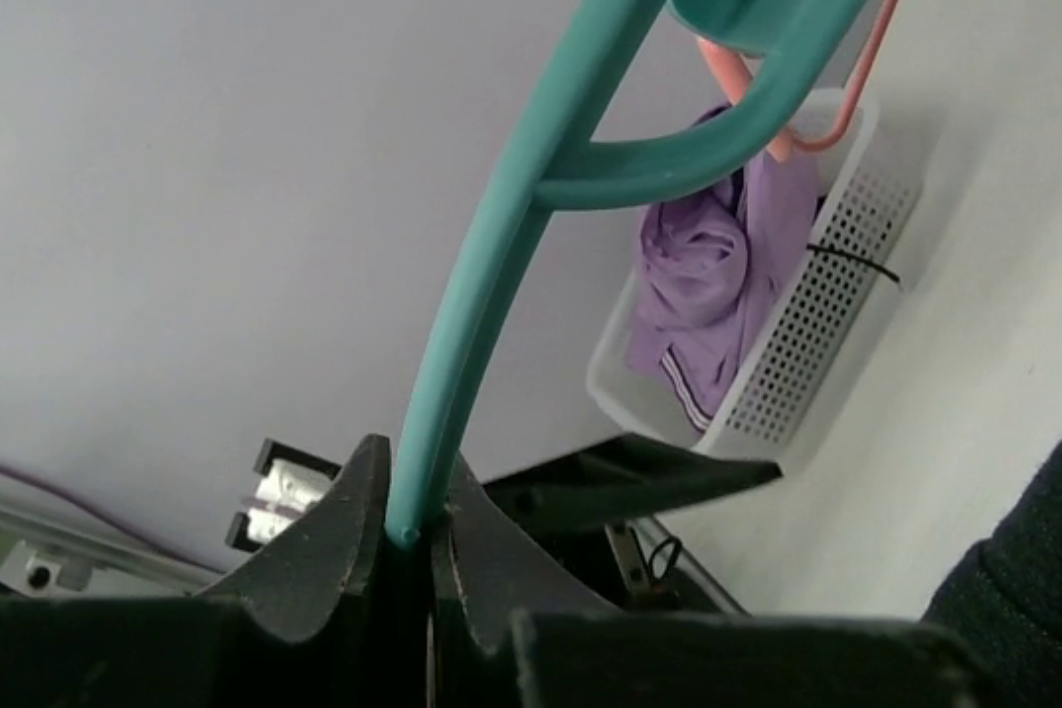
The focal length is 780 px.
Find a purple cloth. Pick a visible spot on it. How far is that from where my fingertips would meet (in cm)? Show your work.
Where the fingertips would meet: pixel (409, 440), depth: about 14.9 cm
Purple cloth: pixel (720, 250), depth: about 60.6 cm
Ahead = object depth - fingertip depth = 60.6 - 14.9 = 45.7 cm
Right of the fingertips: about 23.2 cm
Down from the fingertips: about -8.7 cm
Straight-line distance = sqrt(ahead^2 + right^2 + down^2) = sqrt(45.7^2 + 23.2^2 + (-8.7)^2) = 52.0 cm
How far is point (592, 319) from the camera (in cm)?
92.4
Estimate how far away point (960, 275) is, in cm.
60.2
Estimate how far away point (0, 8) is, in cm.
74.2
